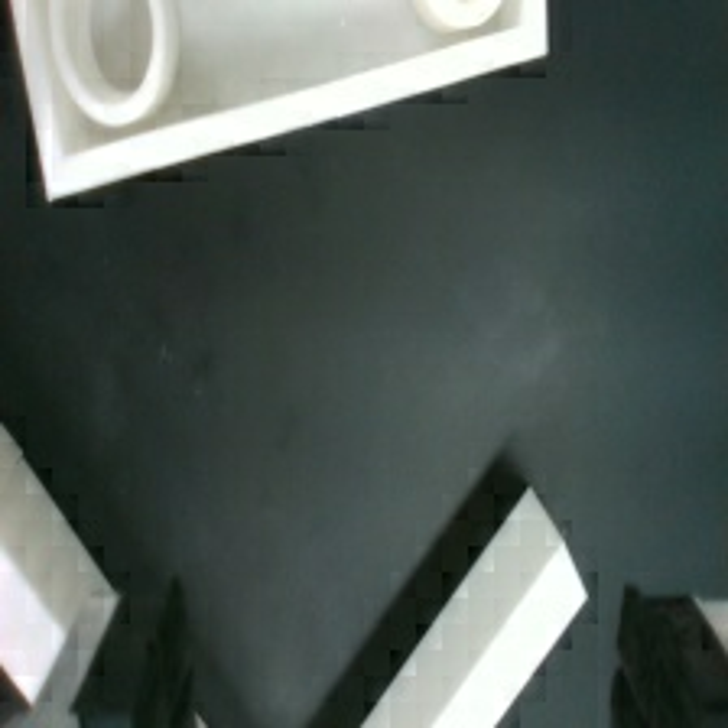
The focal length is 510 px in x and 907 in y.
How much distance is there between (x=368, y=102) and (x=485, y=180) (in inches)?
2.32

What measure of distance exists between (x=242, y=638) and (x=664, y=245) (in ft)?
0.691

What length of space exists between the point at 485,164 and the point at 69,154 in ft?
0.497

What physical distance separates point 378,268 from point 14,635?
0.151 m

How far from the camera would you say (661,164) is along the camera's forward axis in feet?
0.732

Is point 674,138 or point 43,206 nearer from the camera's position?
point 43,206

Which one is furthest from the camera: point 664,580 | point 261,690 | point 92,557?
point 664,580

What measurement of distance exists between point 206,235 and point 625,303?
18.1cm

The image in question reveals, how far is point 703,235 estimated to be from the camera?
9.16 inches

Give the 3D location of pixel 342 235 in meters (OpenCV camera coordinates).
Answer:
(-0.010, -0.028, 0.204)

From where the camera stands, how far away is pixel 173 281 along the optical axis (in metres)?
0.196

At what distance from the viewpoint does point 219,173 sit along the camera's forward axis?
193 mm

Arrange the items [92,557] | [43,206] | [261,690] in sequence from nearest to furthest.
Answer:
[43,206]
[92,557]
[261,690]

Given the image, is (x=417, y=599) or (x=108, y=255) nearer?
(x=108, y=255)

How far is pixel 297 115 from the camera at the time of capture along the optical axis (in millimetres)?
174

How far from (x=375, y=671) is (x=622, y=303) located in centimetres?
14.6

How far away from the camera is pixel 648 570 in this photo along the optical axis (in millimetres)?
258

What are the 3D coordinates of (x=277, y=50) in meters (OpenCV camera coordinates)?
(-0.033, -0.064, 0.188)

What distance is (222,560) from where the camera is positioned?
217 mm

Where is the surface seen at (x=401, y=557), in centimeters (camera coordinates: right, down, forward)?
(1.5, 5.1, 23.1)

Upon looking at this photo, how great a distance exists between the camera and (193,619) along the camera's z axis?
0.219 metres

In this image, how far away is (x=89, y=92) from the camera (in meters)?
0.167
